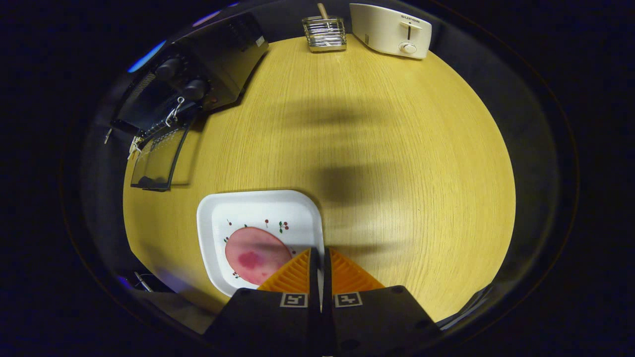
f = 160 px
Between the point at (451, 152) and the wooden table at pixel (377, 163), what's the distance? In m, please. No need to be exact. about 0.10 metres
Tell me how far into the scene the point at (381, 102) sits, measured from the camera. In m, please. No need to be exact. about 0.17 metres
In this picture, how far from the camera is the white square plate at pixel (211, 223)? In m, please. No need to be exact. about 0.16 metres
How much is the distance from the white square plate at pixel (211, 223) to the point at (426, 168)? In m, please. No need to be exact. about 0.27 metres
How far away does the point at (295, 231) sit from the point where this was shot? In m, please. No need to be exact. about 0.15 metres
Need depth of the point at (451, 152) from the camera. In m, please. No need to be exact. about 0.14 metres
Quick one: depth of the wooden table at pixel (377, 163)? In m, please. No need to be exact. about 0.15 metres
